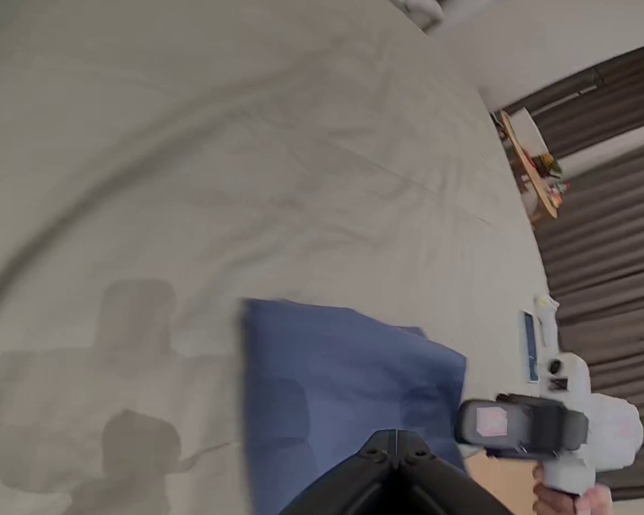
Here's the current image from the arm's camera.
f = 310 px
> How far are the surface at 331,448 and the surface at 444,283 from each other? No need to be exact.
About 27 centimeters.
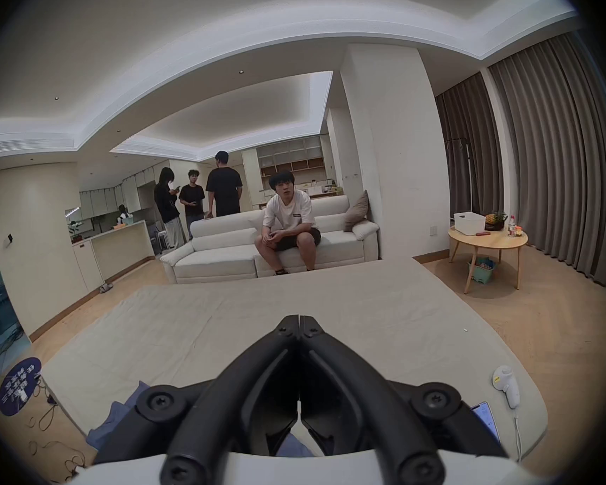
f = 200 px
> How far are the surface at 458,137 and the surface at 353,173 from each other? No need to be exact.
About 214 centimeters.
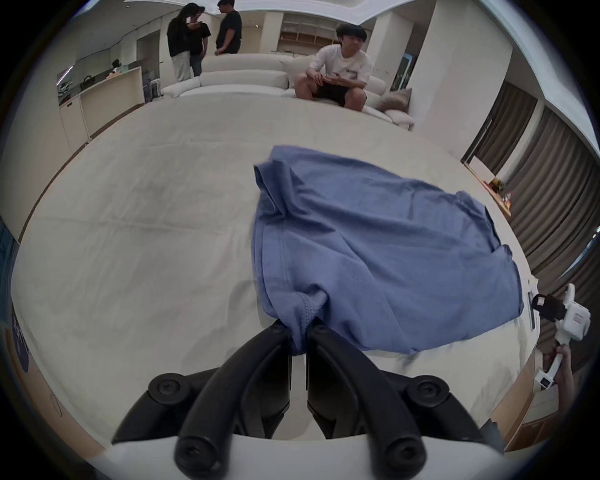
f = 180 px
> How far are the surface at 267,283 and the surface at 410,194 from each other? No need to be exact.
About 28 centimeters.
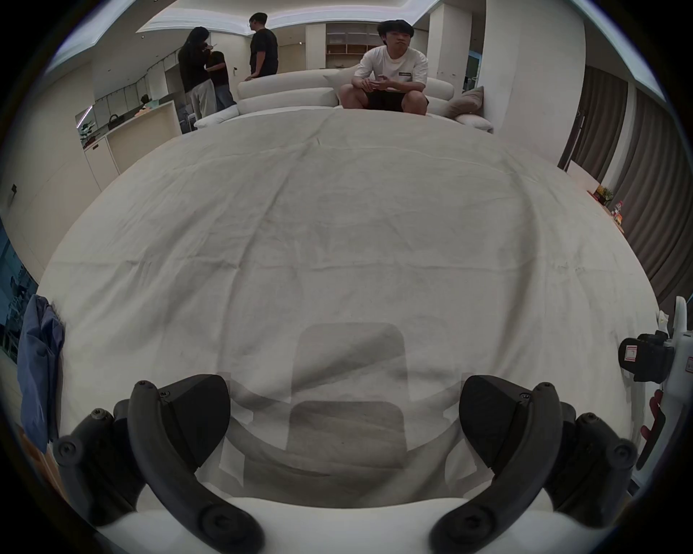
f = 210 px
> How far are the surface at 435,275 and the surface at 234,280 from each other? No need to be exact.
About 12 centimeters.
